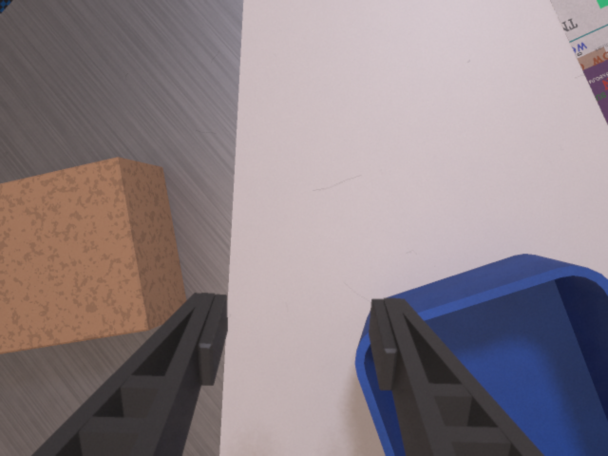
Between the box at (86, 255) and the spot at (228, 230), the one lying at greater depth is the spot at (228, 230).
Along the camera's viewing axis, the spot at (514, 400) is 223 millimetres out.
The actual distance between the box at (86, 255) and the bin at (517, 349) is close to 188 millimetres.
